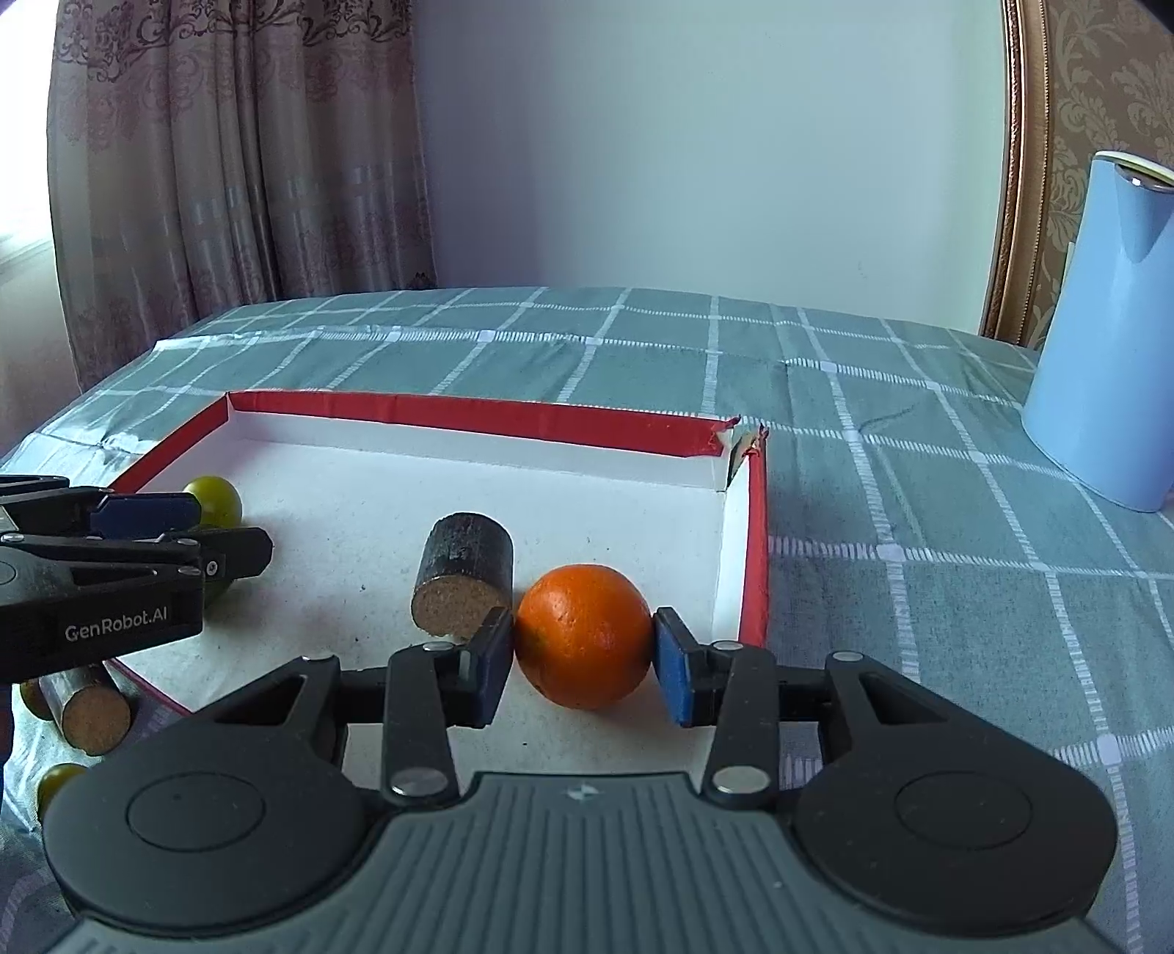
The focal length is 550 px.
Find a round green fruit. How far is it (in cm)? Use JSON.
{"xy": [217, 496], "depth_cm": 22.3}
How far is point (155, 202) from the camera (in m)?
0.638
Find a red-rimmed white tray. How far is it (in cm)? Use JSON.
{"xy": [470, 412], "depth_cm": 27.2}
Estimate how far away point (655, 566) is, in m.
0.218
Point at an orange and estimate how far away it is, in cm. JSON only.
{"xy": [584, 635], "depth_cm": 12.3}
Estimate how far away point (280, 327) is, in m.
0.535
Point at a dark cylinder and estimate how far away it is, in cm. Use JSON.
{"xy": [463, 573], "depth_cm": 17.2}
